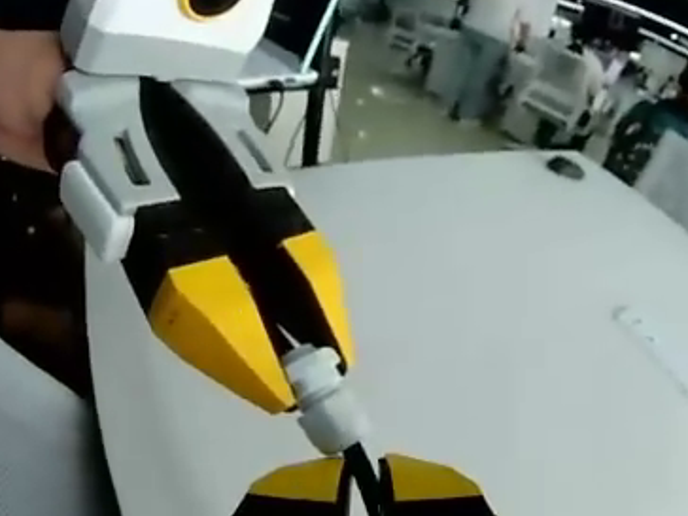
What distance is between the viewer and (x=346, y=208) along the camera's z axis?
21.54 inches

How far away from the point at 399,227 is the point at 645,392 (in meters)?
0.380

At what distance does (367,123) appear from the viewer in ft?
9.669

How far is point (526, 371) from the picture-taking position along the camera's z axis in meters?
0.360

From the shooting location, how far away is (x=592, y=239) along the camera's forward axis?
602mm

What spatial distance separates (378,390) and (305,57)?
1.453ft

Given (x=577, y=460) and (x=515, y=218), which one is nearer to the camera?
(x=577, y=460)

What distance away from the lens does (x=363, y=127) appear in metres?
2.855

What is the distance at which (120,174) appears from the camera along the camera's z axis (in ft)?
0.326

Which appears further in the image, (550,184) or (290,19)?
(550,184)

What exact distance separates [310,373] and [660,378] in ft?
1.598

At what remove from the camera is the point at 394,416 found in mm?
307

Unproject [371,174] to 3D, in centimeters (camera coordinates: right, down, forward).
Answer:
(4.4, -13.5, 63.7)

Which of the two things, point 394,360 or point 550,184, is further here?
point 550,184

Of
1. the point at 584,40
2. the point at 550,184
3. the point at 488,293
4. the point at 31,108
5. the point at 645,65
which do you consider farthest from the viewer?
the point at 645,65

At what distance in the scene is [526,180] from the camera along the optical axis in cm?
74.1

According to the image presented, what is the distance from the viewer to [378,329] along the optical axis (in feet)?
1.251

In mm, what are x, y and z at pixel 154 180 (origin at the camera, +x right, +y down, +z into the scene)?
(-55, -23, 106)

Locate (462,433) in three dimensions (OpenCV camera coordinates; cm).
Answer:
(9.7, 14.6, 29.9)

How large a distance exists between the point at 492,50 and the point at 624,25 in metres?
1.258

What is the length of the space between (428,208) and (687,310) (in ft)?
1.589

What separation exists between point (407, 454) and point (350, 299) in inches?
6.82

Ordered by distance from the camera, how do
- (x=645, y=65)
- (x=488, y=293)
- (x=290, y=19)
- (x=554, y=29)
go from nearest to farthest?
(x=488, y=293) → (x=290, y=19) → (x=645, y=65) → (x=554, y=29)
